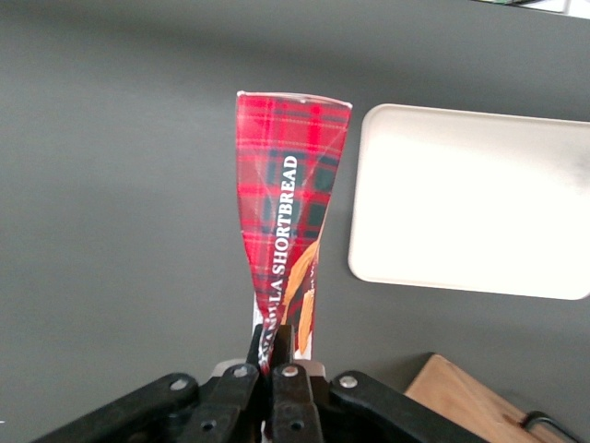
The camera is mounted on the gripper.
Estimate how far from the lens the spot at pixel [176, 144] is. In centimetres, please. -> Around 54.2 centimetres
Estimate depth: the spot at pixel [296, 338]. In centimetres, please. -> Around 14.7 centimetres
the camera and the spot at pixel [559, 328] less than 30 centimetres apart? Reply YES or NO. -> NO
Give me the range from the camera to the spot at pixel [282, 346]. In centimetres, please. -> Around 13.6 centimetres
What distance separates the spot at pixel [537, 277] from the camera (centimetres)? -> Around 54.9 centimetres
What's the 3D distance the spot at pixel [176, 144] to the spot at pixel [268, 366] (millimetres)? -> Around 484 millimetres
